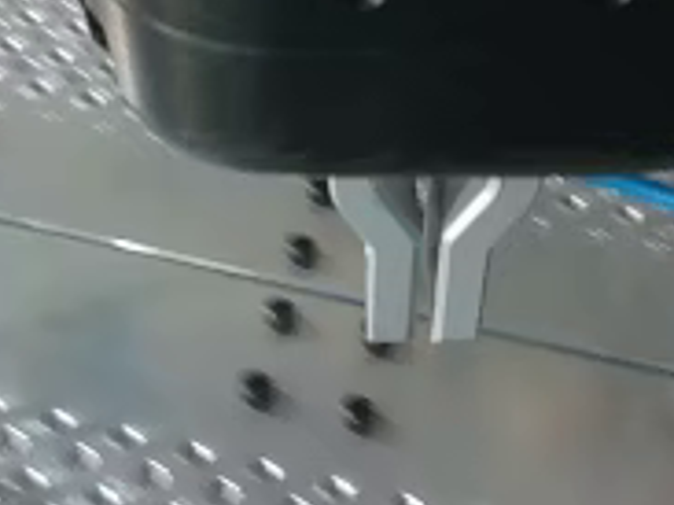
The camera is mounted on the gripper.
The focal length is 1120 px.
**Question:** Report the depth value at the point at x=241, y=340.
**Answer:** 13.5 in.

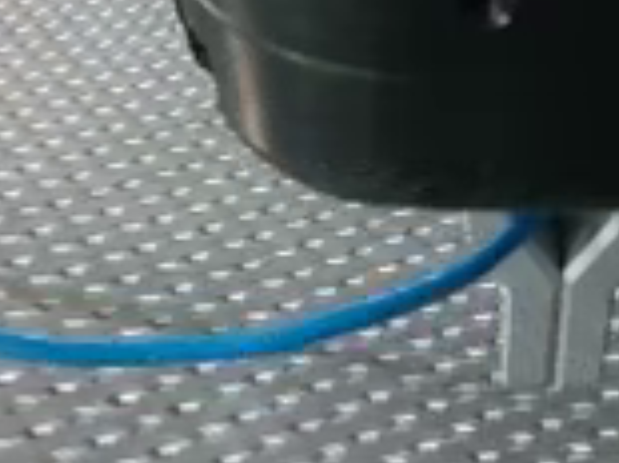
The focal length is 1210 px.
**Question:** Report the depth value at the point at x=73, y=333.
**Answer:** 17.1 in.

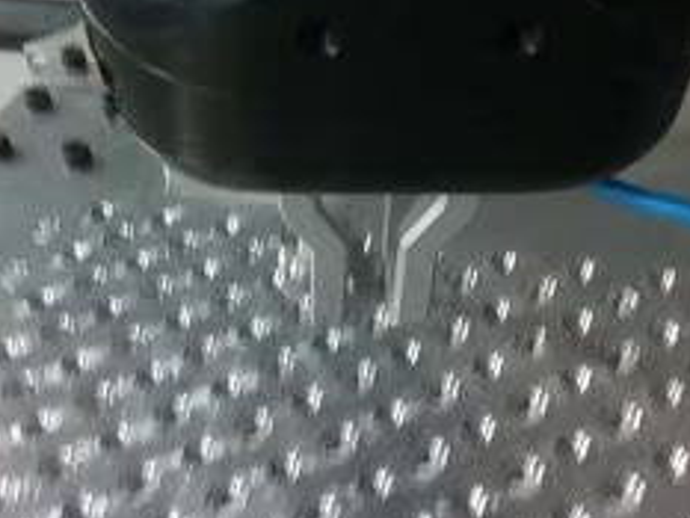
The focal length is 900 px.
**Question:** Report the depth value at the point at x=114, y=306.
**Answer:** 9.5 in.

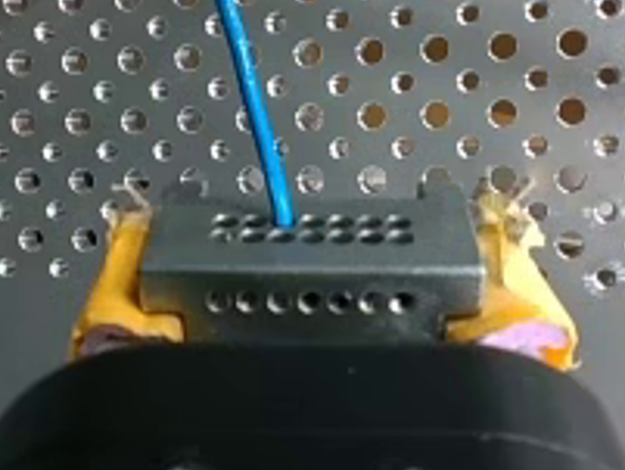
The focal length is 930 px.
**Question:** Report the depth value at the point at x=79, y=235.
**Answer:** 12.6 in.

